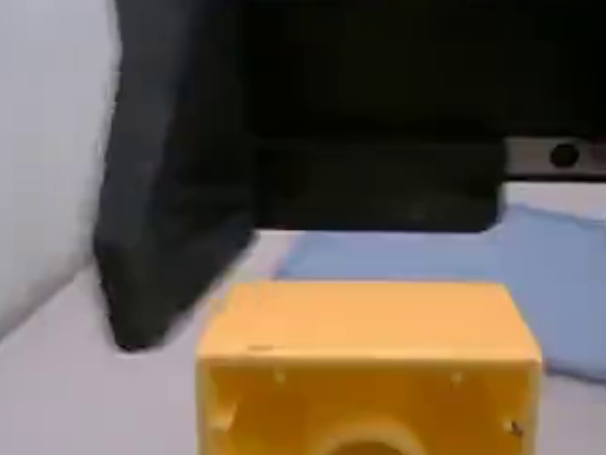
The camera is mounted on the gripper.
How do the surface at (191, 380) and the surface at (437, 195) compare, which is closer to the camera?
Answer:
The surface at (437, 195).
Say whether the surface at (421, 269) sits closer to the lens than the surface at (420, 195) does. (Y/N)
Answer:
N.
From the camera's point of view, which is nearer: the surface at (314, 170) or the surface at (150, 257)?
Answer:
The surface at (150, 257).
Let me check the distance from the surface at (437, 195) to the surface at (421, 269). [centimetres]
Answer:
52.9 centimetres.
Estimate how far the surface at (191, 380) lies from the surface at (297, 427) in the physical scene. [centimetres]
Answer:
47.6 centimetres.
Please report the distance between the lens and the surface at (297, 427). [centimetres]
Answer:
7.1 centimetres.
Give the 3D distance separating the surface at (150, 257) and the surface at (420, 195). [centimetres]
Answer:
8.5 centimetres.
